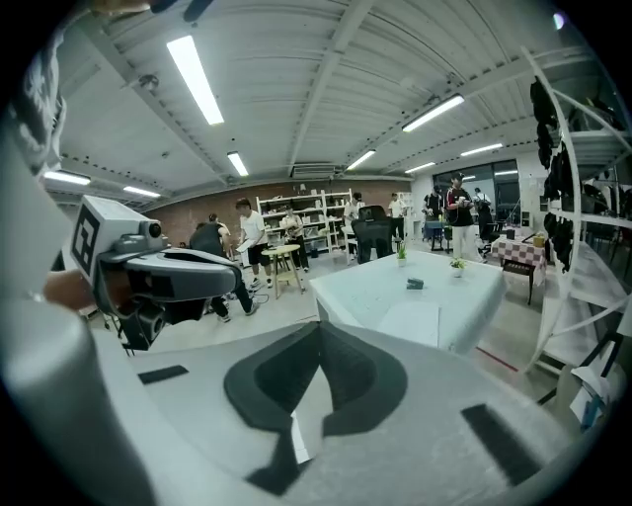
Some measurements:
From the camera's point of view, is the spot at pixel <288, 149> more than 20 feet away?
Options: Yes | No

No

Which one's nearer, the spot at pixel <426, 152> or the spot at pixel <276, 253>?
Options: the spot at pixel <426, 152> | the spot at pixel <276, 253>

the spot at pixel <276, 253>

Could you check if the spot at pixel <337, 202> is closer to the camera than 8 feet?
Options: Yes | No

No

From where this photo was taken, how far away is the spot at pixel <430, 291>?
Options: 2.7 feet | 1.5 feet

1.5 feet

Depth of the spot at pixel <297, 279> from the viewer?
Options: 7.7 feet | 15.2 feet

7.7 feet

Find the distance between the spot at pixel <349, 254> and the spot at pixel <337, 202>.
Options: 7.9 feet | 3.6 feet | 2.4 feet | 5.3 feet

7.9 feet

